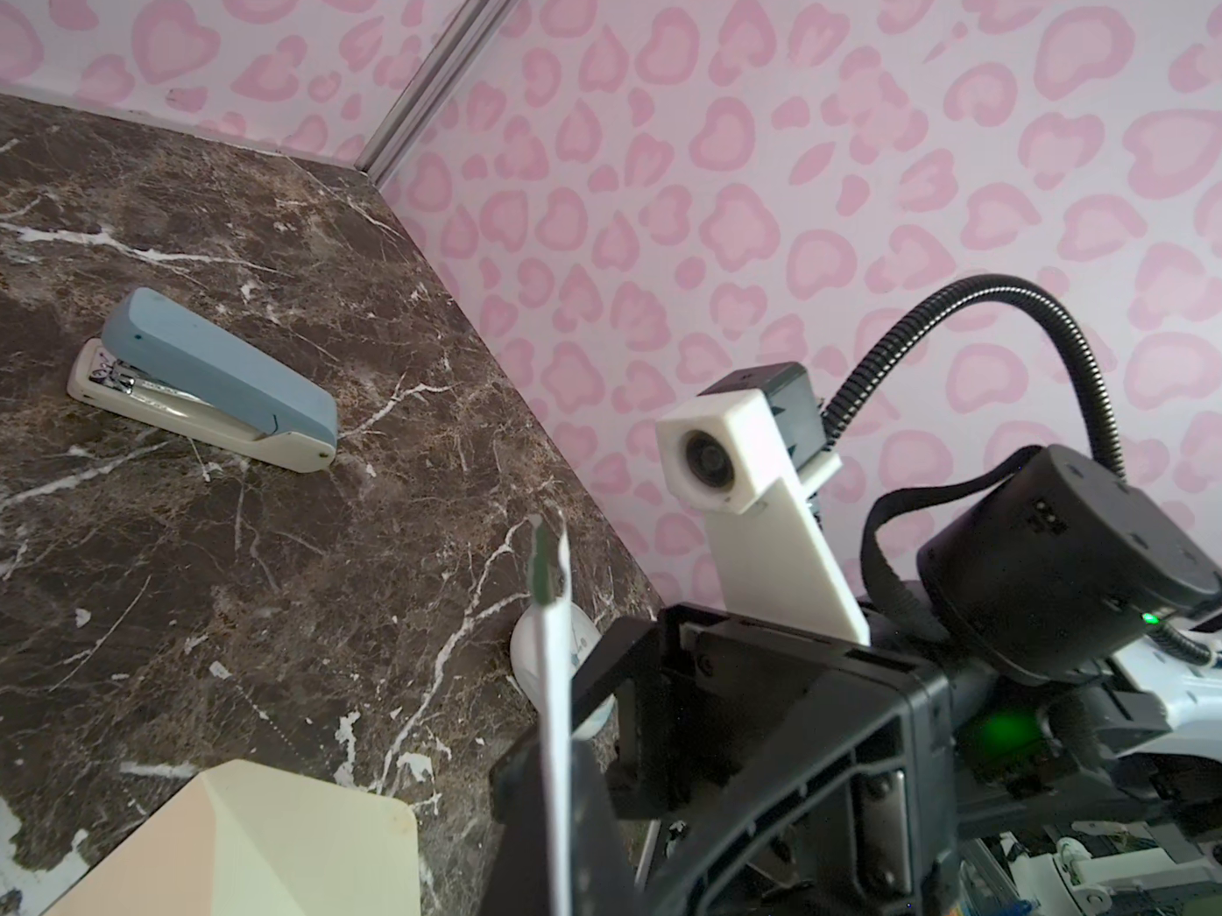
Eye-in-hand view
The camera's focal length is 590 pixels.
How wide must the gripper open to fit around the blue stapler? approx. 6.8 centimeters
